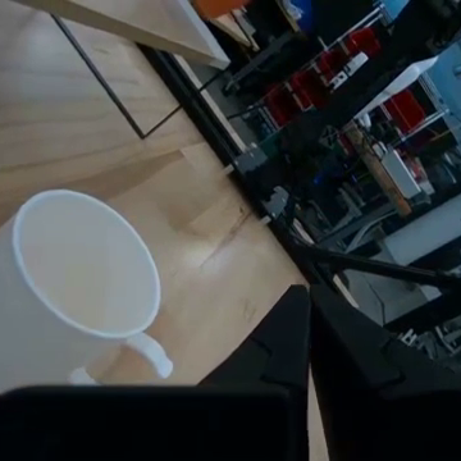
What's the lateral misalignment of the white mug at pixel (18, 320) relative to the jaws?
(a) right by 12.3 cm
(b) left by 12.3 cm
b
by how far is the white mug above or below the gripper axis in the wrist cam image
(a) up by 4.2 cm
(b) down by 4.2 cm
b
How far ahead along the tool axis is the white mug from the TCP?
(a) 10.3 cm
(b) 6.0 cm
b
